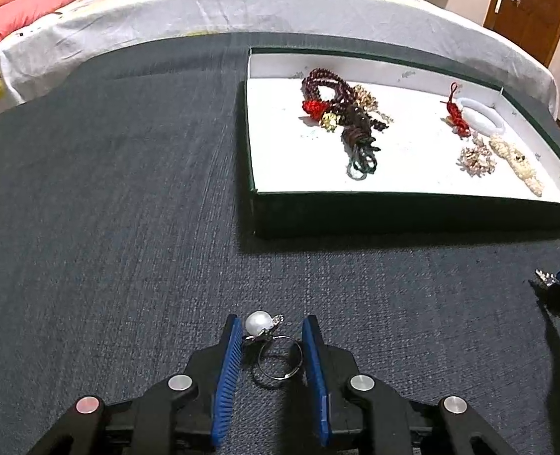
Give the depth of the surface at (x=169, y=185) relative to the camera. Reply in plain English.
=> Roughly 19.0 cm.
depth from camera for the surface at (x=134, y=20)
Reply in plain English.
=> Depth: 43.8 cm.
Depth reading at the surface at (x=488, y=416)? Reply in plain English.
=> It's about 10.7 cm away.
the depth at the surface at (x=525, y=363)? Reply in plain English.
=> The surface at (x=525, y=363) sits about 12.4 cm away.
